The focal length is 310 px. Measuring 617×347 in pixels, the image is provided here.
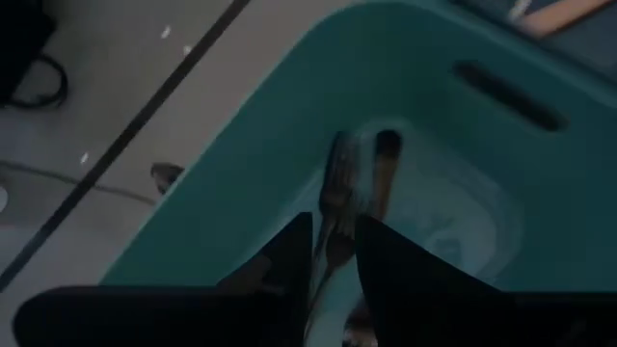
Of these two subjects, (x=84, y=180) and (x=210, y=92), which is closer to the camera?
(x=210, y=92)

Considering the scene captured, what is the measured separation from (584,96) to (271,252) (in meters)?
0.137

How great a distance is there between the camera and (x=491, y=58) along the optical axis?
0.142 meters

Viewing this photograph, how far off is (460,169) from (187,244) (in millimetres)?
197

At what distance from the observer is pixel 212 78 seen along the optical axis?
53.19 inches

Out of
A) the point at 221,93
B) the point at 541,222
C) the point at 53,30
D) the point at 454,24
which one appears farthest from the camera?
the point at 53,30

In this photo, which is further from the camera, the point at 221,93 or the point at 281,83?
the point at 221,93

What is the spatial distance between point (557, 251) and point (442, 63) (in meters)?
0.127

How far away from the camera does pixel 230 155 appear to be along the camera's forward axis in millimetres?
172

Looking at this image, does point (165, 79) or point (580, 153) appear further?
point (165, 79)

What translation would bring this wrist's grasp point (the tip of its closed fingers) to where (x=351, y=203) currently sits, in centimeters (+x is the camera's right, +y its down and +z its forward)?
(2.3, 0.3, 14.1)

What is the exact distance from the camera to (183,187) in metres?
0.160

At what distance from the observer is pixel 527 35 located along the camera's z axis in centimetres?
12.9

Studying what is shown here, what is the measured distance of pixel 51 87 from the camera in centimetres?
158.9

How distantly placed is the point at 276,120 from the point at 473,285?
0.144 metres

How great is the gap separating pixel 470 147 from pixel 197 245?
0.639 ft

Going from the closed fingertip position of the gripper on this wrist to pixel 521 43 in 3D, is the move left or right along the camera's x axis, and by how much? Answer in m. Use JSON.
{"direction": "right", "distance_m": 0.078}

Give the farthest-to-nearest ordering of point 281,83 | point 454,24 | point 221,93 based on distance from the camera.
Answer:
point 221,93, point 281,83, point 454,24

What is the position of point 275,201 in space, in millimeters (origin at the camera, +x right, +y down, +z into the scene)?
(-27, 19, 240)

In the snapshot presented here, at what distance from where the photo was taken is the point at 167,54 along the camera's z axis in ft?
4.745

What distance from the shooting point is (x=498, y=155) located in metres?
0.197

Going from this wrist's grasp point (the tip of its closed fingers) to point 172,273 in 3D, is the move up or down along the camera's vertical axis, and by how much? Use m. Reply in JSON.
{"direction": "down", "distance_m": 0.042}

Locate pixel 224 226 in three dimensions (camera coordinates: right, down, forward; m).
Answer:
(-0.058, 0.033, 0.209)

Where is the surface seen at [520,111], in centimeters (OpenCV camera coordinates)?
(10.4, -3.3, 15.4)

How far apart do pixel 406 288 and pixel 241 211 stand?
165 mm

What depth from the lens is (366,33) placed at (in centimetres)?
16.7

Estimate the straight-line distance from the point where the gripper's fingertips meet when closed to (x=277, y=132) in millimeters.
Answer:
97
